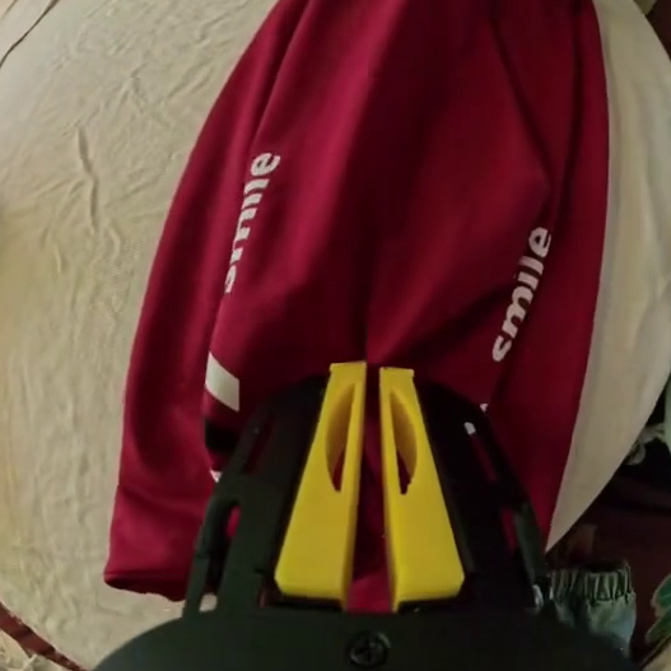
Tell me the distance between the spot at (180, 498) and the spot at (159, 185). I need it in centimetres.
19.9cm
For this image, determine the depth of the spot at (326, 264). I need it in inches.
6.2in
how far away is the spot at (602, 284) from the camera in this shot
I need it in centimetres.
18.7cm
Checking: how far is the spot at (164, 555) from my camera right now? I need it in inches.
6.4in
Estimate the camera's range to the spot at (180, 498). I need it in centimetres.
18.1cm
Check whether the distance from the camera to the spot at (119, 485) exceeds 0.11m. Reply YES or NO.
YES
